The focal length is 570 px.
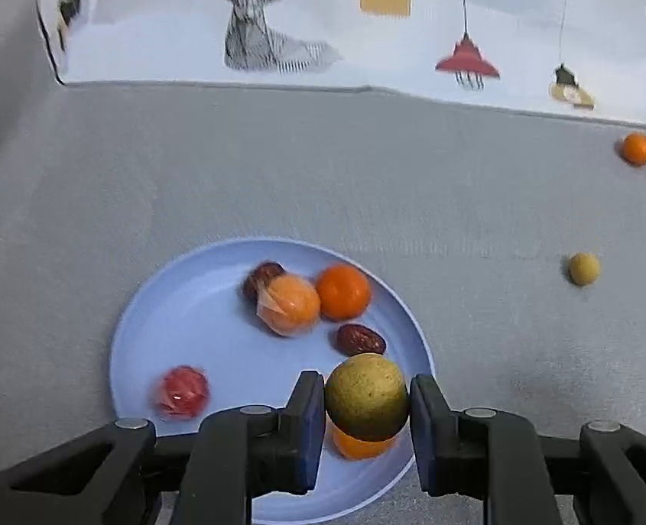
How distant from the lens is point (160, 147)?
1.558 feet

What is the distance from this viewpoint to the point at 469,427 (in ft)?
0.33

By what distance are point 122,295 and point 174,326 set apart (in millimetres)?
50

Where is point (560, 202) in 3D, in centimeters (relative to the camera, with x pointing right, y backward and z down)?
(22.5, -50.6, -5.6)

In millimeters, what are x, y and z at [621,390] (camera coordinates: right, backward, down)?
(225, -382, 99)

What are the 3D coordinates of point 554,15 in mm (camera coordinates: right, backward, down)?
(288, -627, -313)

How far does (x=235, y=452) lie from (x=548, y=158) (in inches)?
21.11

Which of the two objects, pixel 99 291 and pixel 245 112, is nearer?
pixel 99 291

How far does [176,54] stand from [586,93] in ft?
1.59

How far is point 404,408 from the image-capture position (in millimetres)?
130

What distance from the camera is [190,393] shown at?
314mm

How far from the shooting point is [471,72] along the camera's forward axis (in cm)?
61.1

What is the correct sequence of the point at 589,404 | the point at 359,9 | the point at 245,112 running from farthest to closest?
1. the point at 359,9
2. the point at 245,112
3. the point at 589,404

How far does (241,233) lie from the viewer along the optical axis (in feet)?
1.41

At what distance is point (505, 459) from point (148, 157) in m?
0.44

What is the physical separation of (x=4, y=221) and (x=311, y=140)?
276mm

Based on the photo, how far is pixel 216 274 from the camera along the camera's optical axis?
0.39 meters

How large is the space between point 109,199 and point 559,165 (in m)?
0.43

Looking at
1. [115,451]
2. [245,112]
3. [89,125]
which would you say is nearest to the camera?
[115,451]

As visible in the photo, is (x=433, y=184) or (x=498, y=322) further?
(x=433, y=184)

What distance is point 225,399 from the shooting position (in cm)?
33.9

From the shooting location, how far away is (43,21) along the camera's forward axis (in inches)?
17.51

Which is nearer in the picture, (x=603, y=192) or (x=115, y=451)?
(x=115, y=451)
